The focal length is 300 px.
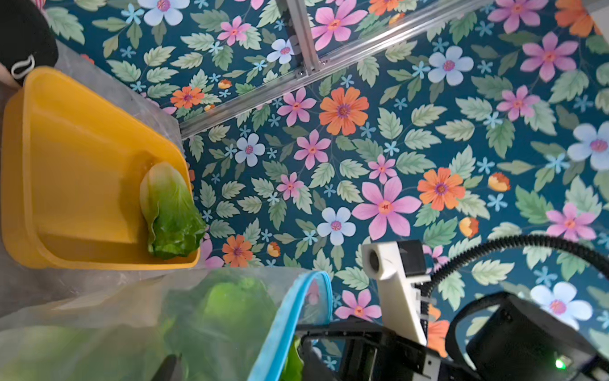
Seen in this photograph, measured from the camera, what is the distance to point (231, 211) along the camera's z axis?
2.652 ft

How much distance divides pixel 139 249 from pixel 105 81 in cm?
32.1

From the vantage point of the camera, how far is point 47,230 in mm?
333

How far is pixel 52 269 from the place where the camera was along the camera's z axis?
12.96 inches

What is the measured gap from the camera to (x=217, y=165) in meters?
0.835

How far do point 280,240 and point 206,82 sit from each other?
41.9 centimetres

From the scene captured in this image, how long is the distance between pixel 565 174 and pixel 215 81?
0.770 m

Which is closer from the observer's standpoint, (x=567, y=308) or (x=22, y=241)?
(x=22, y=241)

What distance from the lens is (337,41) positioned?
762mm

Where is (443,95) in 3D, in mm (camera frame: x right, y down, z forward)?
(308, -203, 771)

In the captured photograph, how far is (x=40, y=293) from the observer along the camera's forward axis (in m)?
0.308

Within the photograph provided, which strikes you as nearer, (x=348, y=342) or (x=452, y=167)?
(x=348, y=342)

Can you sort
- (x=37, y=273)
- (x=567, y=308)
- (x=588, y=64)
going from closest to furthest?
(x=37, y=273) < (x=567, y=308) < (x=588, y=64)

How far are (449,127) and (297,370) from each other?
0.683 m

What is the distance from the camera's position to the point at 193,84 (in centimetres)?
70.6

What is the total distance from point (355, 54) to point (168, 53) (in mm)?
456

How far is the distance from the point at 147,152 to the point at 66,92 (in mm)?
199

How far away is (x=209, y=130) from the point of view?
854 millimetres

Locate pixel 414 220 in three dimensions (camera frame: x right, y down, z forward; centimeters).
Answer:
(23.8, 6.6, 74.1)

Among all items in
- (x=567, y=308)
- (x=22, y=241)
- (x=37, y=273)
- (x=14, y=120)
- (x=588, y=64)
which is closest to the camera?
(x=22, y=241)

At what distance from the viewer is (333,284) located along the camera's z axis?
29.34 inches

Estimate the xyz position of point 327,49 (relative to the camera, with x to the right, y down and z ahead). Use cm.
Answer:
(4.6, -32.7, 77.6)

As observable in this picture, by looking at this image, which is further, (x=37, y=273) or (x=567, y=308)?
(x=567, y=308)
